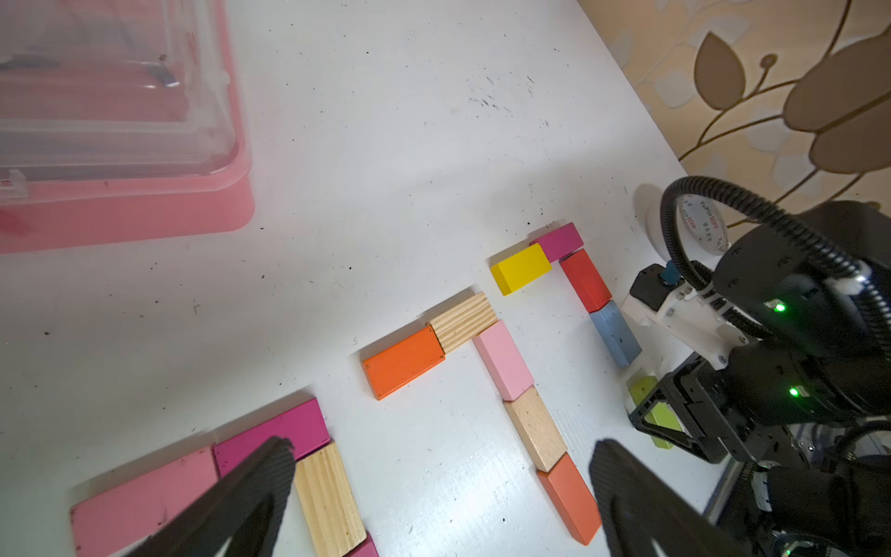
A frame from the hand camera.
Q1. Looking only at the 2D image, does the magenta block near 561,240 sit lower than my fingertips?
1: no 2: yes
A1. 1: no

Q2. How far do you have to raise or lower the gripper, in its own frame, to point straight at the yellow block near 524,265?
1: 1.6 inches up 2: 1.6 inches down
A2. 2: 1.6 inches down

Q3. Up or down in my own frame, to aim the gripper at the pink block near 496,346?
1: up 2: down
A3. 2: down

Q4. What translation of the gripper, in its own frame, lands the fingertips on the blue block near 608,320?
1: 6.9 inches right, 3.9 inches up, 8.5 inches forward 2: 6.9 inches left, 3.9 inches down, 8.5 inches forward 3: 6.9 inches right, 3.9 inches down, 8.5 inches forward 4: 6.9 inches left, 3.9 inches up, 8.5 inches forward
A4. 3: 6.9 inches right, 3.9 inches down, 8.5 inches forward

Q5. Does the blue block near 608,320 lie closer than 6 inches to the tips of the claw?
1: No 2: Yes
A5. 1: No

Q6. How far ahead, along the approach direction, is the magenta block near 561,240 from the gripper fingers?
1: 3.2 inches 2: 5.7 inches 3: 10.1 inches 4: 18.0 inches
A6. 3: 10.1 inches

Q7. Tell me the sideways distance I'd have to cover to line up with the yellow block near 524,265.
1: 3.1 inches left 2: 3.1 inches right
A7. 2: 3.1 inches right

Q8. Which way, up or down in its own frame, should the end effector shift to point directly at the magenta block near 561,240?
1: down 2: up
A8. 1: down

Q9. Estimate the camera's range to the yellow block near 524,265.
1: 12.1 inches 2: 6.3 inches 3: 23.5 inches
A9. 1: 12.1 inches

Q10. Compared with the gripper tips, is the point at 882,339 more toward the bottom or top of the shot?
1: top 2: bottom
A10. 1: top

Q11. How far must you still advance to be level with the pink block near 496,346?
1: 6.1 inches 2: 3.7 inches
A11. 1: 6.1 inches

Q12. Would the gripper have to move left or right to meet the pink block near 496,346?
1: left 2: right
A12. 2: right

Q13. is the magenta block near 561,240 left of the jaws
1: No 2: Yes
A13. 1: No

